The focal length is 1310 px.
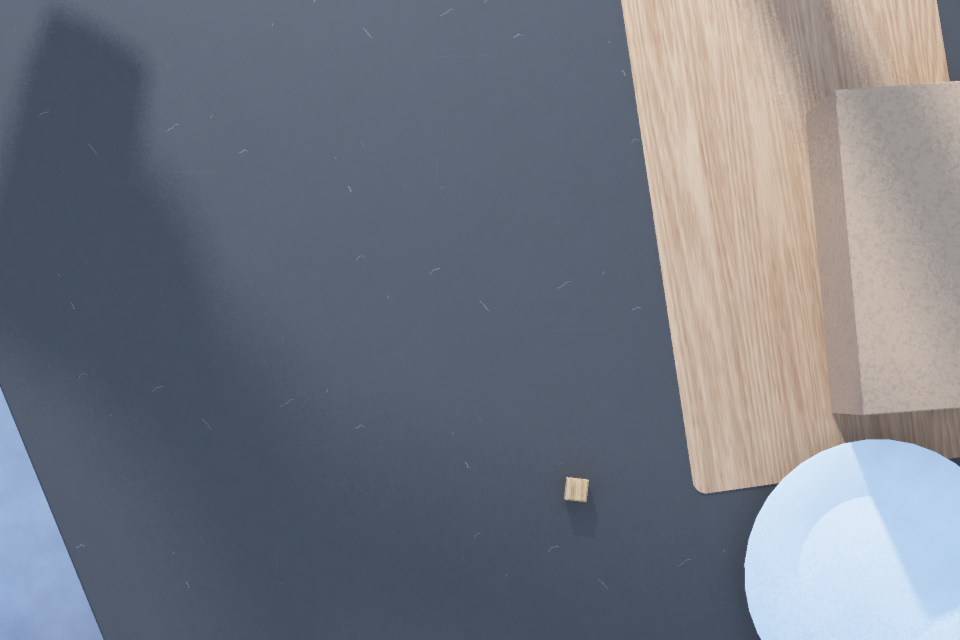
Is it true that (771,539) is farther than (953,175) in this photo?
Yes

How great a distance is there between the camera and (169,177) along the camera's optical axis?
110.0 centimetres

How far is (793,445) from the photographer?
1089 millimetres

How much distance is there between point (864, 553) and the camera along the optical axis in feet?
3.546

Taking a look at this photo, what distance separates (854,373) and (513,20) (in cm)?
40.5

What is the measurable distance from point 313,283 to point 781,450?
414 millimetres

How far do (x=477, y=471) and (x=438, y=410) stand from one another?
60 mm

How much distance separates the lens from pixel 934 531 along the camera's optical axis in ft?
3.549

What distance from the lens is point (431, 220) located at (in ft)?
3.605

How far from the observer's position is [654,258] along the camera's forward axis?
3.602 feet

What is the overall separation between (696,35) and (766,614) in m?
0.484

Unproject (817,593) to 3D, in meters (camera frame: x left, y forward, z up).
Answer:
(-0.278, 1.079, -0.225)

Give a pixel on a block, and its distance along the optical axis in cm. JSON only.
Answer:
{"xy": [576, 489], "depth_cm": 107.1}

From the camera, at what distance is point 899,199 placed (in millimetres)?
1006

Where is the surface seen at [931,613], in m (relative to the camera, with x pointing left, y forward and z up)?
(-0.372, 1.079, -0.242)

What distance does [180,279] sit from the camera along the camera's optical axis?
3.595ft

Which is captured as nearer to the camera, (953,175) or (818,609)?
(953,175)
